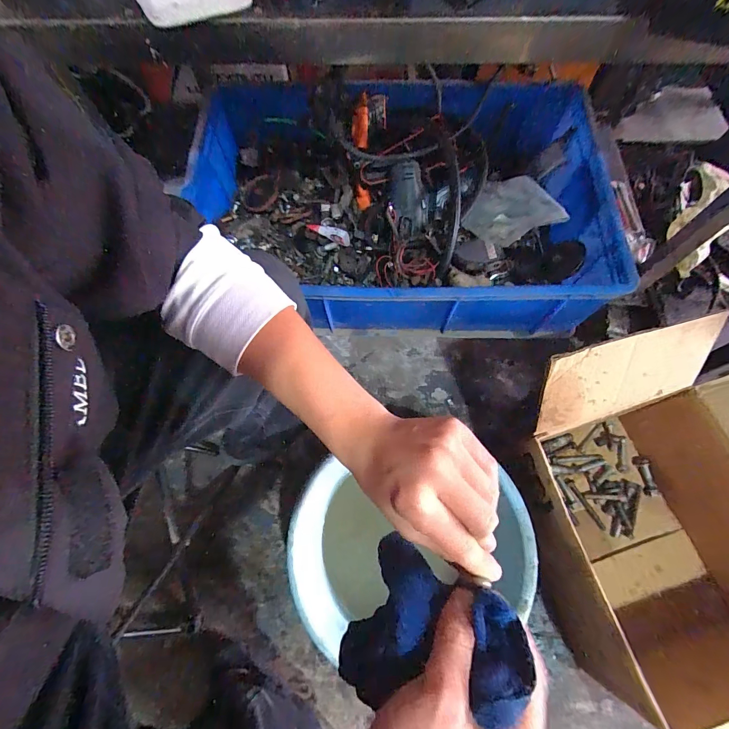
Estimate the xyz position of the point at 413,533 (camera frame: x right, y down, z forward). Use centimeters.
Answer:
(3.4, 11.6, 24.7)

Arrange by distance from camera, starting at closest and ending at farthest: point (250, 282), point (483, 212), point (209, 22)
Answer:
point (250, 282) < point (209, 22) < point (483, 212)

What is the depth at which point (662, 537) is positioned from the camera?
27.78 inches

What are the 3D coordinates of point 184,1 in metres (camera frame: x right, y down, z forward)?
(-0.156, -0.314, 0.311)

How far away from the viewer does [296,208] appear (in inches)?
28.45

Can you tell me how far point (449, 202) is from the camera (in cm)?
63.0

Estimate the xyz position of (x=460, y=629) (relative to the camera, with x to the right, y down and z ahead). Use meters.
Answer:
(0.055, 0.152, 0.206)

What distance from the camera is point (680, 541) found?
2.303 ft

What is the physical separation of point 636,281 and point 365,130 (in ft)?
1.668

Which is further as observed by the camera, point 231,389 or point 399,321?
point 399,321

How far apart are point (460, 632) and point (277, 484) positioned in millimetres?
615

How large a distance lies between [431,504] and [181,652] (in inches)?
27.80

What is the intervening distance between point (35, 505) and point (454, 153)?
707 mm

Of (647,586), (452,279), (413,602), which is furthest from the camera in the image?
(647,586)

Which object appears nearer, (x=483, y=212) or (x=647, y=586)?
(x=483, y=212)

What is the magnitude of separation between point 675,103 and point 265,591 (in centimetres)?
164.9

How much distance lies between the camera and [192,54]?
349 mm

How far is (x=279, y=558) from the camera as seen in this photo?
0.729 metres

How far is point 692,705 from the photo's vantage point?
495mm

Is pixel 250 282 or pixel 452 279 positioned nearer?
pixel 250 282

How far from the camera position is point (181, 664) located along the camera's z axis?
632mm

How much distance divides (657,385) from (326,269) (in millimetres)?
594

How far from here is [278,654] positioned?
0.661 metres
